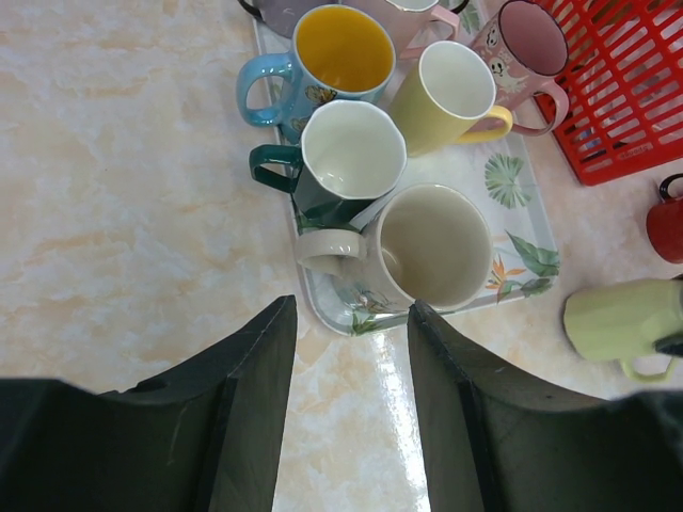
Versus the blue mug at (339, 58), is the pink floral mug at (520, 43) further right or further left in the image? Right
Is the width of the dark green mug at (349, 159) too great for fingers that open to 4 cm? Yes
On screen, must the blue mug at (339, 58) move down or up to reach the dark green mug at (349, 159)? Down
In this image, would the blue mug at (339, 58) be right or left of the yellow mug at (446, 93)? Left
